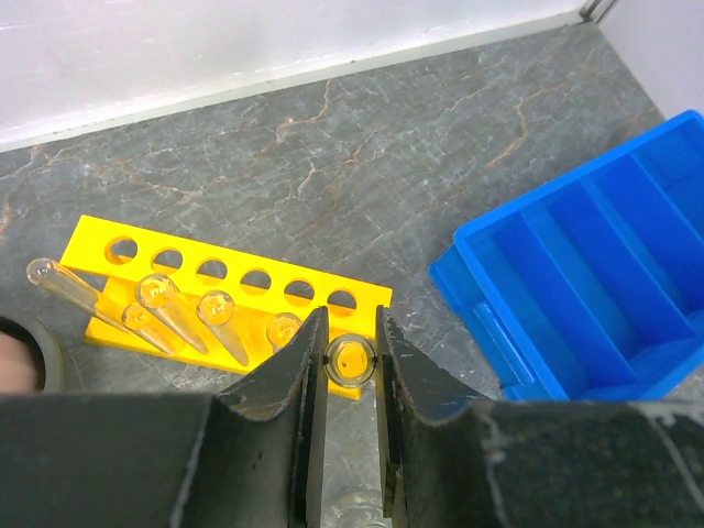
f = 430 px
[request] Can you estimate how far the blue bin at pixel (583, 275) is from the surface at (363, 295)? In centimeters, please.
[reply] 27.7 cm
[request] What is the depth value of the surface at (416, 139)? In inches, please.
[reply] It's 19.3 in away.
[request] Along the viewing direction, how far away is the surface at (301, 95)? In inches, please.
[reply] Around 19.0 in.
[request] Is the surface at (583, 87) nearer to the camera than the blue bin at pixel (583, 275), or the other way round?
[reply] Pretty sure it's the blue bin at pixel (583, 275).
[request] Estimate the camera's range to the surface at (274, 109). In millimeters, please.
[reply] It's about 470 mm away.
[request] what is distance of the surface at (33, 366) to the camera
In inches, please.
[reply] About 11.8 in from the camera.
